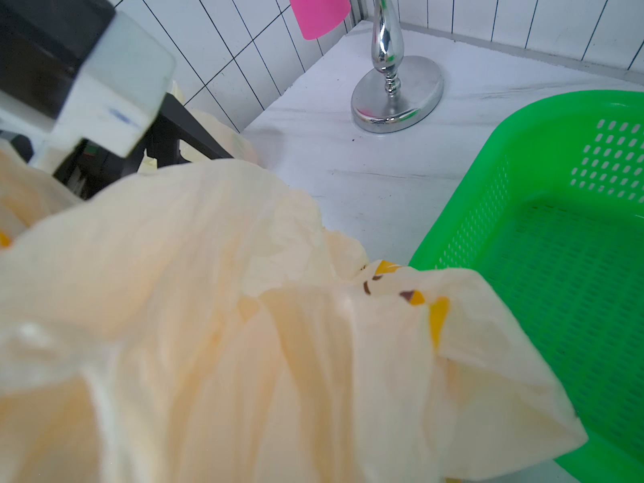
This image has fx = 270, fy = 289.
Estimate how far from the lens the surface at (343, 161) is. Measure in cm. The depth is 45.7 centimeters.
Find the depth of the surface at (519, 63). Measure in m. It's roughly 0.426 meters from the lens.
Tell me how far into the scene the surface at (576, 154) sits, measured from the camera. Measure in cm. Roughly 27.1 centimeters.
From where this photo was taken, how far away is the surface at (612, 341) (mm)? Roughly 244 millimeters.
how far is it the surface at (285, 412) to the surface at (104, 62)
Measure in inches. It's about 4.0 inches.
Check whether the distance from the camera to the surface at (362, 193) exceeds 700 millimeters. nope
